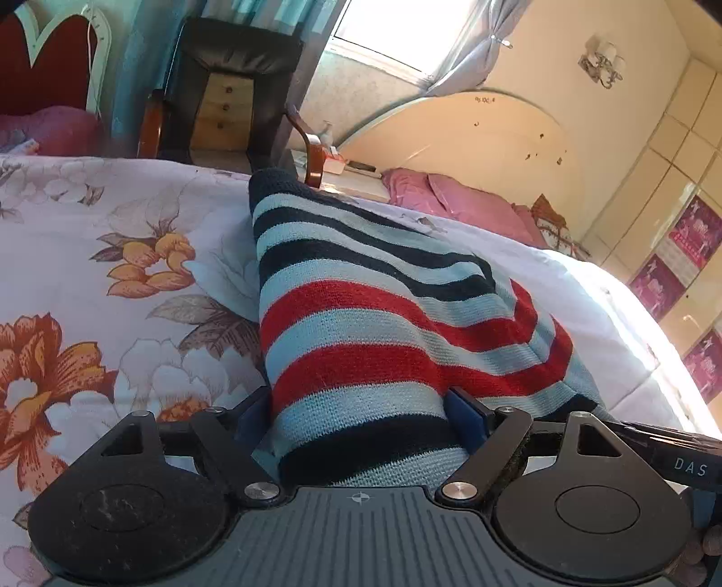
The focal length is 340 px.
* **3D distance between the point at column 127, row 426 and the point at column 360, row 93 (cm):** 157.1
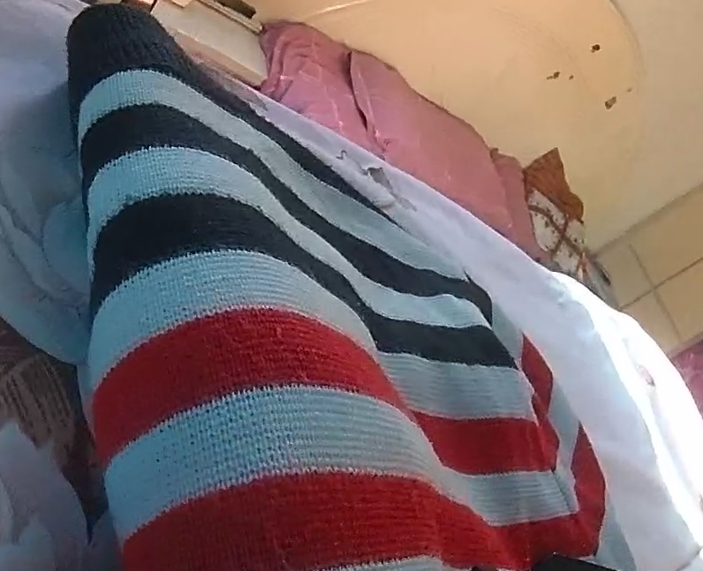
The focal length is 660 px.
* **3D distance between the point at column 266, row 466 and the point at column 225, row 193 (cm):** 6.8
